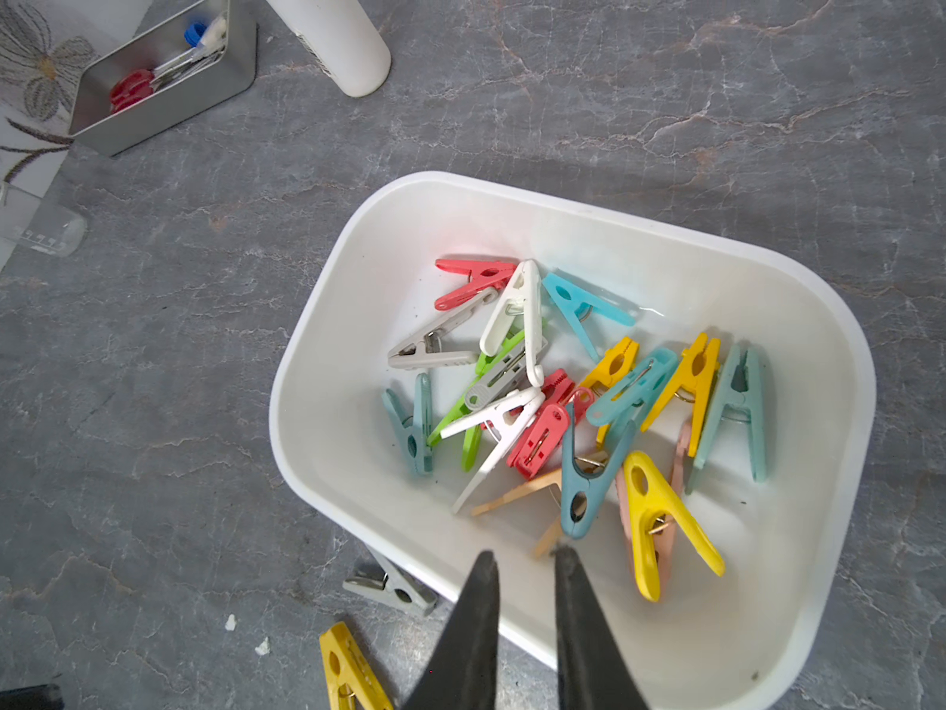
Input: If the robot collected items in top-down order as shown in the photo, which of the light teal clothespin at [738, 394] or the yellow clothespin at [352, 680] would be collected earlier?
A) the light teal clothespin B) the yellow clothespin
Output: A)
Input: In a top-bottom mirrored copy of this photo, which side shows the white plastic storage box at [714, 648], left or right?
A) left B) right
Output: B)
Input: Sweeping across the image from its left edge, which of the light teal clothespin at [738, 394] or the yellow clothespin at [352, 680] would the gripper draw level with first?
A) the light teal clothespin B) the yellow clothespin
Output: B)
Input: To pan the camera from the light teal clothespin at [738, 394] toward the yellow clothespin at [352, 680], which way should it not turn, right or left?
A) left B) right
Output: B)
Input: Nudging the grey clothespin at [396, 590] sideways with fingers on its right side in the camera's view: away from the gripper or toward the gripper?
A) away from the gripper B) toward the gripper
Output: A)
